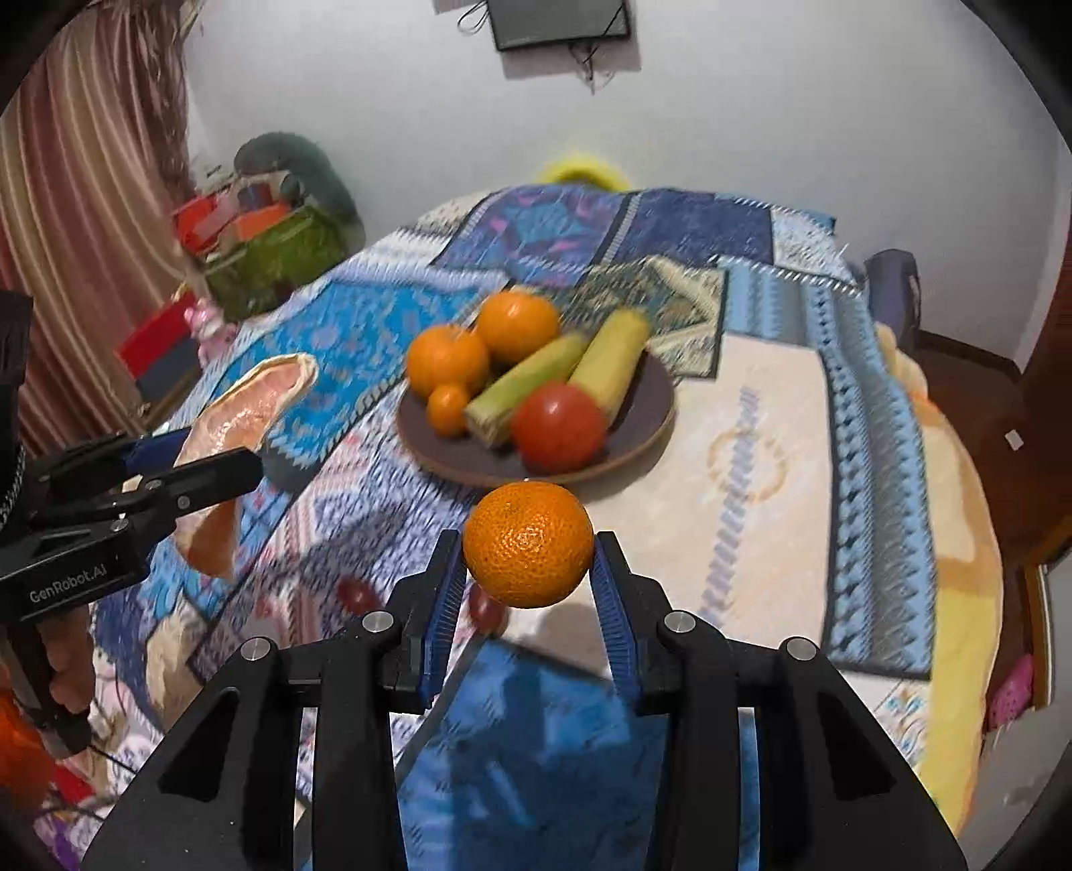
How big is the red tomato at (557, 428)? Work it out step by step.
True size ≈ 4.8 cm
Edges: (518, 450), (598, 407)
Apparent size = √((598 − 518)² + (450 − 407)²) = 91 px
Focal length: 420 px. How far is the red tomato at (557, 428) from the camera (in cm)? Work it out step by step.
Depth = focal length × true size ÷ apparent size = 420 × 4.8 ÷ 91 = 22.2 cm
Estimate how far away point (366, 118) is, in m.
1.067
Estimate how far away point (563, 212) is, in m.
0.522
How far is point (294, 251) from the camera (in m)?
1.258
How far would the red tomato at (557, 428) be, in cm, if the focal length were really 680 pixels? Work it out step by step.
Depth = focal length × true size ÷ apparent size = 680 × 4.8 ÷ 91 = 35.9 cm
